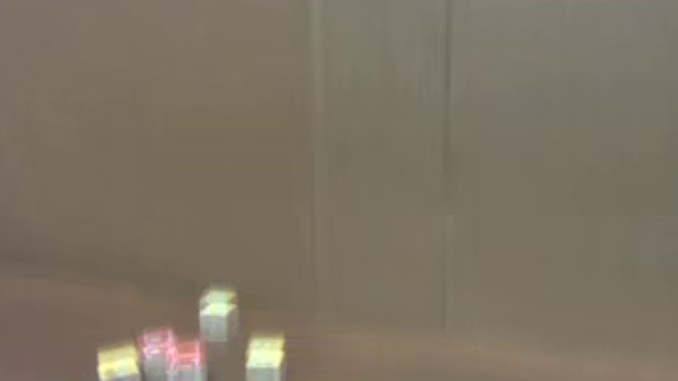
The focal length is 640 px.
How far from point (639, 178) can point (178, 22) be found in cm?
50.6

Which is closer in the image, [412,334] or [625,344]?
[625,344]

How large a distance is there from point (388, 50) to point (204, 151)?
25.0 centimetres

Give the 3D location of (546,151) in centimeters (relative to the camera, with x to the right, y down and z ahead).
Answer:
(19.4, -3.7, 58.2)

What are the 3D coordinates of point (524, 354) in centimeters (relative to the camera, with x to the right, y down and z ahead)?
(17.8, 15.7, 59.6)

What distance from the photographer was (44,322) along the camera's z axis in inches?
28.45

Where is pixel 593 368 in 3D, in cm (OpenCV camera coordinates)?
(23.3, 16.3, 56.4)

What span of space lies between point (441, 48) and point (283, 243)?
0.279 metres

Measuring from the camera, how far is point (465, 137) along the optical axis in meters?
0.611

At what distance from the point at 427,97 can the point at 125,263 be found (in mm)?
454

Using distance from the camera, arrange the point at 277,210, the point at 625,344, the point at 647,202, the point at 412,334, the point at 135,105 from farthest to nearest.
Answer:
the point at 135,105 → the point at 277,210 → the point at 412,334 → the point at 625,344 → the point at 647,202

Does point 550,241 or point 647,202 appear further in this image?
point 550,241

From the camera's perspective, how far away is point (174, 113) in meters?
0.753

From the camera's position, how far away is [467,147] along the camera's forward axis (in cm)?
61.2

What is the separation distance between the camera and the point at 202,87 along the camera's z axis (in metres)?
0.728

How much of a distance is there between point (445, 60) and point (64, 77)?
0.483 m

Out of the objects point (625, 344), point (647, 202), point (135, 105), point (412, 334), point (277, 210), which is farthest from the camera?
point (135, 105)

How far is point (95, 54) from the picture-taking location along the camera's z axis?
0.786 m

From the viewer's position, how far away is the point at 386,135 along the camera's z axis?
2.116 ft

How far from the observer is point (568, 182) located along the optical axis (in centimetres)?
57.9

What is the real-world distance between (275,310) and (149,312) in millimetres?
139

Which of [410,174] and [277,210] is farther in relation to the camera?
[277,210]

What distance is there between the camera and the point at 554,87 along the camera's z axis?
1.856 ft
